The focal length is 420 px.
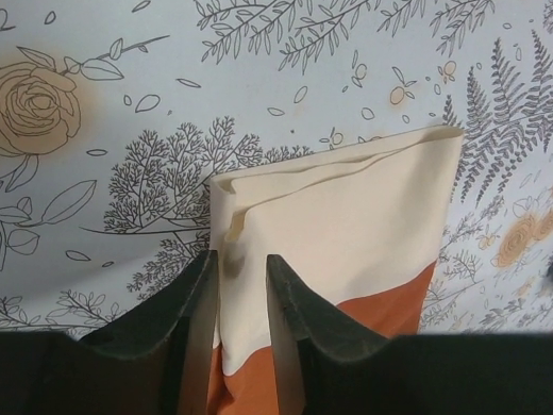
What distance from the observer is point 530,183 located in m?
0.298

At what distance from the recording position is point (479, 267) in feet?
1.018

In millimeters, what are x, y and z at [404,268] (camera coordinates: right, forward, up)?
(69, 232, -33)

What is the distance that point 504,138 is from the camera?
25.5 cm

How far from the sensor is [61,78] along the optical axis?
11.3cm

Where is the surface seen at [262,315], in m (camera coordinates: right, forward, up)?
(-0.007, 0.187, -0.048)

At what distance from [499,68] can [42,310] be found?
0.239m

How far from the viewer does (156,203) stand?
0.146 metres

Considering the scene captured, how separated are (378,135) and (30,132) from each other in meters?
0.142

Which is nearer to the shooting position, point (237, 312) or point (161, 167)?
point (161, 167)

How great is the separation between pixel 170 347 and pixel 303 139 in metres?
0.117

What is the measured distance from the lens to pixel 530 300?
401mm

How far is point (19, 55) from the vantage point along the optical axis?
4.14 inches

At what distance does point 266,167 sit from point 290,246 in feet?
0.135

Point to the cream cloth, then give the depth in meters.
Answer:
(338, 208), 0.195 meters

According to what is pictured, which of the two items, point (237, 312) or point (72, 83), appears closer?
point (72, 83)

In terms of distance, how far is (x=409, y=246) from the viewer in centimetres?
22.7

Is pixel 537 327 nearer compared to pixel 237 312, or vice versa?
pixel 237 312
